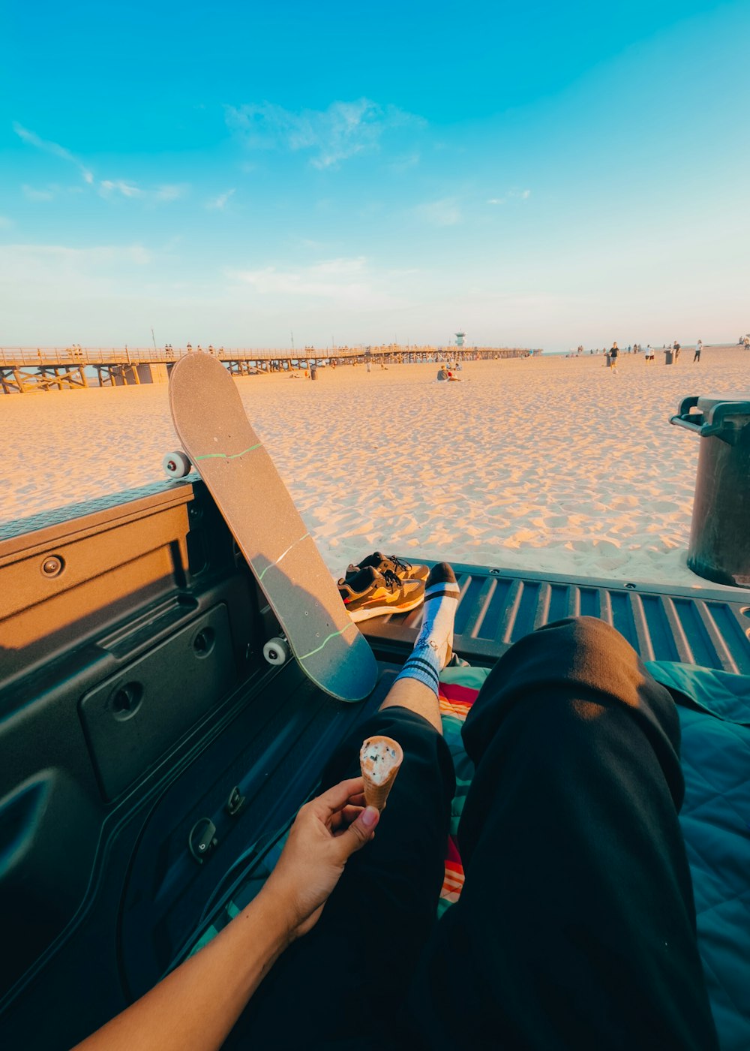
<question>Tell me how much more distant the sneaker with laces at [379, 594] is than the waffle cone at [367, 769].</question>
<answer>From the camera, the sneaker with laces at [379, 594] is more distant than the waffle cone at [367, 769] by 0.798 m.</answer>
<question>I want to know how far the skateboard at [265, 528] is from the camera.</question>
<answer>The camera depth at the skateboard at [265, 528] is 1.157 m.</answer>
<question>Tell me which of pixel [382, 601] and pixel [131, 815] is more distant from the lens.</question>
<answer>Of pixel [382, 601] and pixel [131, 815], the one sitting further away is pixel [382, 601].</answer>
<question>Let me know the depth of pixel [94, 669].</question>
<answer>In camera coordinates, pixel [94, 669] has a depth of 0.819 m.</answer>
